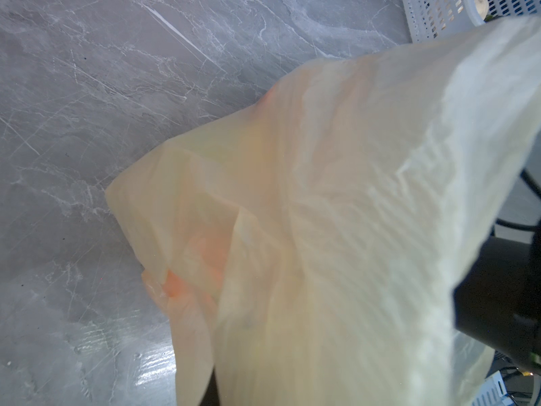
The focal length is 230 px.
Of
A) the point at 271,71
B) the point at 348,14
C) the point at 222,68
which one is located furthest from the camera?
the point at 348,14

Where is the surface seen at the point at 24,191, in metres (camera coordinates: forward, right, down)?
(0.199, -0.249, -0.011)

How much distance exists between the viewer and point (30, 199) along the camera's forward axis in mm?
200

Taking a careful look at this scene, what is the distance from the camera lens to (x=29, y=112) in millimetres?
210

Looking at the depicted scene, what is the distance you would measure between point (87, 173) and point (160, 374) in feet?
0.70

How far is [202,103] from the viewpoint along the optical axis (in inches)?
11.28

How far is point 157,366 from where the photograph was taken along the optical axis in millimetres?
224

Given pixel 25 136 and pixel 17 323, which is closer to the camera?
pixel 17 323

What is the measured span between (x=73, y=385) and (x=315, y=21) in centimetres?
54.7

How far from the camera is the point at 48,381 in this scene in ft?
0.61

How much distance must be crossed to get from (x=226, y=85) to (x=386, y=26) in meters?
0.35

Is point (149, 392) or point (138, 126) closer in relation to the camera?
point (149, 392)

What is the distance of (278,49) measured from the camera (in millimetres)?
347

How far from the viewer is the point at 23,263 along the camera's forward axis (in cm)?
19.1

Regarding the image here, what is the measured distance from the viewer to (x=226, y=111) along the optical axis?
0.30 m

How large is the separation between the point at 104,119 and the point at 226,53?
182mm

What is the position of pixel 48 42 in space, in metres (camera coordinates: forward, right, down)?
(0.227, -0.255, -0.173)

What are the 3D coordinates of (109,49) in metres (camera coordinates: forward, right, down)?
(0.252, -0.198, -0.176)

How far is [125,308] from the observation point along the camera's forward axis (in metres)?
0.22

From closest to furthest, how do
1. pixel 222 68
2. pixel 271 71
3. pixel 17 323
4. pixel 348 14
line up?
1. pixel 17 323
2. pixel 222 68
3. pixel 271 71
4. pixel 348 14

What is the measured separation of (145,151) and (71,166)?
77 millimetres

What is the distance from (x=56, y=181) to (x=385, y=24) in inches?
22.50

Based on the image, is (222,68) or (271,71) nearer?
(222,68)
